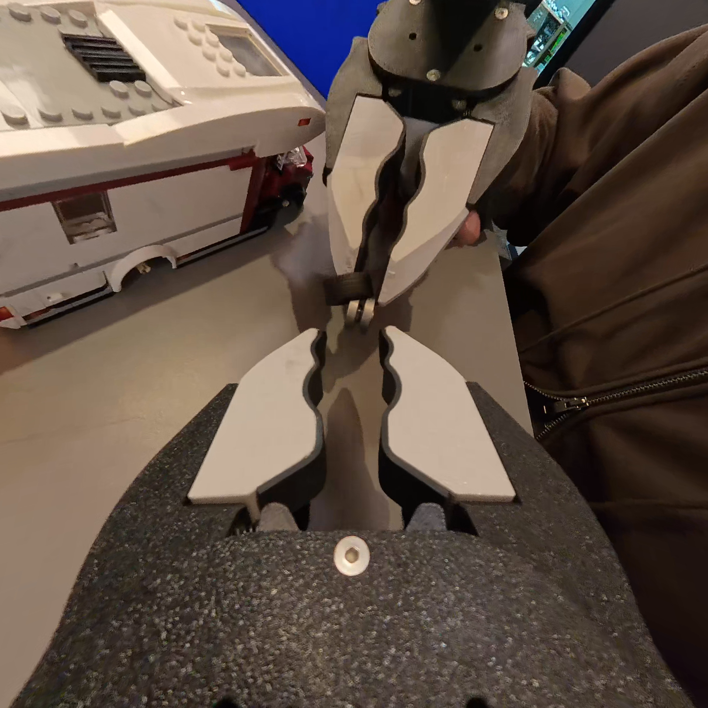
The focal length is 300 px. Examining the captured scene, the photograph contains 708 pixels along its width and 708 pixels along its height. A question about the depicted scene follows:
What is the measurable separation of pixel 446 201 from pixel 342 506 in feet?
0.509

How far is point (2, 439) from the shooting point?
107 millimetres

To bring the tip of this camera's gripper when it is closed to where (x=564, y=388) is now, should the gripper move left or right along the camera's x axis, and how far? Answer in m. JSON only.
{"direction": "right", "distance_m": 0.188}

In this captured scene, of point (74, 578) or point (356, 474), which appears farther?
point (356, 474)

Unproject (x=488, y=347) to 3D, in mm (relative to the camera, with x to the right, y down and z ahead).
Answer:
(121, -6, 266)

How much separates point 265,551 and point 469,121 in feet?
0.578

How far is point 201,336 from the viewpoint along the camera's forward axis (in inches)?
6.09

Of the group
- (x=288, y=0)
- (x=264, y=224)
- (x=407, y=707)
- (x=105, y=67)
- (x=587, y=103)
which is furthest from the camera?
(x=587, y=103)

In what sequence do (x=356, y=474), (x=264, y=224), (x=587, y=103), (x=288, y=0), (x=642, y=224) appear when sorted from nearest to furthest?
(x=356, y=474)
(x=264, y=224)
(x=642, y=224)
(x=288, y=0)
(x=587, y=103)

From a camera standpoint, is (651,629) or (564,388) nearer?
(651,629)

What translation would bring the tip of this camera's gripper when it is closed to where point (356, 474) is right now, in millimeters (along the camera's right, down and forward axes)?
(2, 76, 20)

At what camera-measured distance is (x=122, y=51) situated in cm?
10.5

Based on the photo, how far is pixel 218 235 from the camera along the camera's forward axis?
0.167 meters

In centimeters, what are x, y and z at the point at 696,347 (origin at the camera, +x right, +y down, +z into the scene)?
(22.5, -0.4, 19.6)

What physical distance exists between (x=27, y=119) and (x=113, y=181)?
0.86 inches

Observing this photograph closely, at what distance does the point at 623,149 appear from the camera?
276mm

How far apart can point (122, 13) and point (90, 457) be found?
0.165m

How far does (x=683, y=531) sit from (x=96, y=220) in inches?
13.27

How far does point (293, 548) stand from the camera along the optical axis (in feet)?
0.166

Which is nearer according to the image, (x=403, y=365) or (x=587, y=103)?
(x=403, y=365)

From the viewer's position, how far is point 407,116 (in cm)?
15.5

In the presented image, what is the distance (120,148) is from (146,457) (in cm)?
11.3

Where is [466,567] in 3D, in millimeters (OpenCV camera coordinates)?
(18, 35, 48)

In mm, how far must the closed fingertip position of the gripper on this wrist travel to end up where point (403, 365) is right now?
48

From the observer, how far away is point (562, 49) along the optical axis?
0.556m

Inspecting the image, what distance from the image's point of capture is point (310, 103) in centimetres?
14.1

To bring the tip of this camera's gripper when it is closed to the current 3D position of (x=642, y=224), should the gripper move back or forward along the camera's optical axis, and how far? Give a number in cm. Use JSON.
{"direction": "forward", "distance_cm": 9.4}
